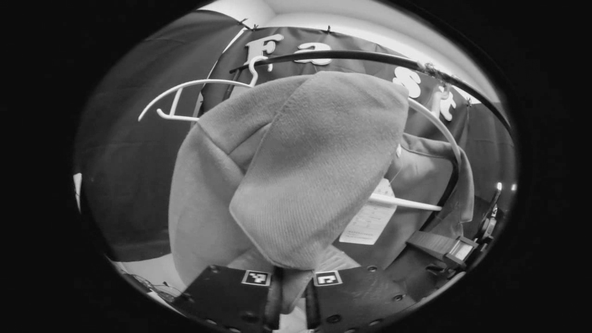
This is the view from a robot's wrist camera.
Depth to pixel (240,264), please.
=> 73 millimetres.
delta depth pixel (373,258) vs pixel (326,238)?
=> 64 millimetres.
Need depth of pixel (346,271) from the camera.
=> 59 millimetres.
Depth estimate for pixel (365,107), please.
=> 63 millimetres.
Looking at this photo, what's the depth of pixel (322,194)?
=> 63 millimetres.
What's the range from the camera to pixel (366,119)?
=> 63 millimetres.
